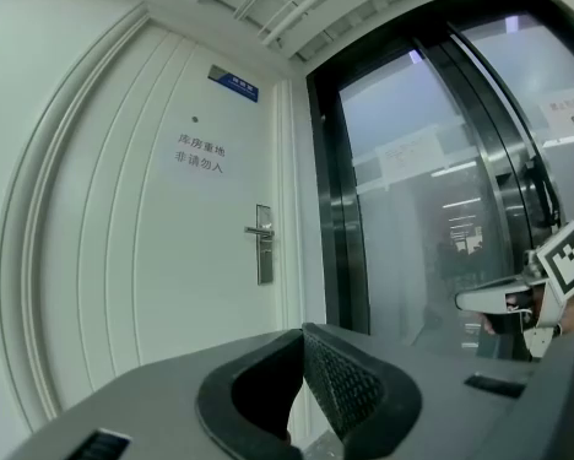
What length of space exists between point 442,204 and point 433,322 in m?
0.55

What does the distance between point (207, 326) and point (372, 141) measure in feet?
4.05

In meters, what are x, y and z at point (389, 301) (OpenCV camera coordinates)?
(0.512, 0.357, 0.809)

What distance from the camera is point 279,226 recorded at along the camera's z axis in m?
0.82

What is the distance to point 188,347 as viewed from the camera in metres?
0.49

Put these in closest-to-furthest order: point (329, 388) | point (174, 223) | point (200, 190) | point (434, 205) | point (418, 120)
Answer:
1. point (329, 388)
2. point (174, 223)
3. point (200, 190)
4. point (434, 205)
5. point (418, 120)

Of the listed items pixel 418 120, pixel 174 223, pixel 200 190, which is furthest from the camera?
pixel 418 120

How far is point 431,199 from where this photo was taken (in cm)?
72.3

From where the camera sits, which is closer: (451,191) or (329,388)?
(329,388)

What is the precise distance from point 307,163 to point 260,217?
495 millimetres

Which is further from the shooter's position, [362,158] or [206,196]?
[362,158]

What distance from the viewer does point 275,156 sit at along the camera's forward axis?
2.994ft

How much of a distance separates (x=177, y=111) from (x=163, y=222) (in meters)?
0.46

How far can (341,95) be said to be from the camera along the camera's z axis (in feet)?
3.94

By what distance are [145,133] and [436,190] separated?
121.4 centimetres

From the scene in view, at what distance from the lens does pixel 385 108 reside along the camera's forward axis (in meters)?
0.93

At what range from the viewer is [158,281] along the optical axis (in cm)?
48.6

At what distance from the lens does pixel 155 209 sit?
520 mm

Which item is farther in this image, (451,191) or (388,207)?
(388,207)

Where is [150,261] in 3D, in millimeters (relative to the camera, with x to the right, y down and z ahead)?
(-409, 91, 482)

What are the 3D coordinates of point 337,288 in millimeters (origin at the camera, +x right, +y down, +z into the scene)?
(260, 303, 897)

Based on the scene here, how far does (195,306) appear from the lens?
540mm

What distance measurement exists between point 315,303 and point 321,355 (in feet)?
2.79
